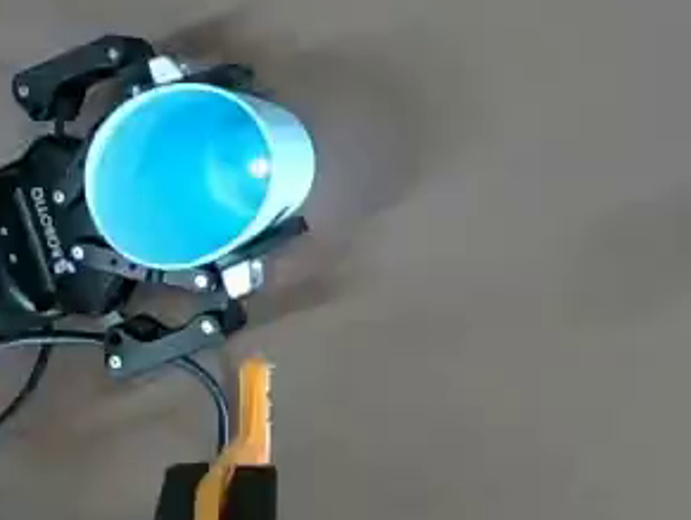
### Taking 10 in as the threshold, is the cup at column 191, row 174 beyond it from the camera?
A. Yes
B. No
A. Yes

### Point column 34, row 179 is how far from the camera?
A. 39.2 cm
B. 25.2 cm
A. 39.2 cm

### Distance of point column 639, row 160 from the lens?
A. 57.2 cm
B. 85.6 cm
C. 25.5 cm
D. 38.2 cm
D. 38.2 cm

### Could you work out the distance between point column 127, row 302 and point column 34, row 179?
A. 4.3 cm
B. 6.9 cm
B. 6.9 cm

